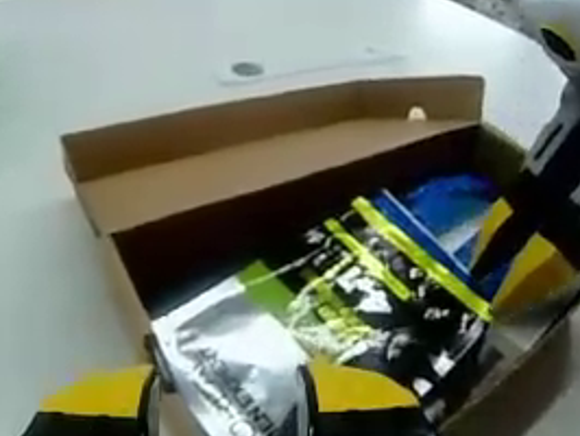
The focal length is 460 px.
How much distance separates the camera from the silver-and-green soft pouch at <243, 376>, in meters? approx. 0.222 m
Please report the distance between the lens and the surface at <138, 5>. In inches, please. approx. 29.2 in
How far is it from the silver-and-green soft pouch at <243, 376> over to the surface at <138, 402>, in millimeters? approx. 140 mm
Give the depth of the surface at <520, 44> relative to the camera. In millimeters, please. approx. 829 mm
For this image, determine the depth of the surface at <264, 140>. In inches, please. approx. 16.1 in
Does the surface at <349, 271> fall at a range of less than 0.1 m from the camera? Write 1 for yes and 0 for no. 0
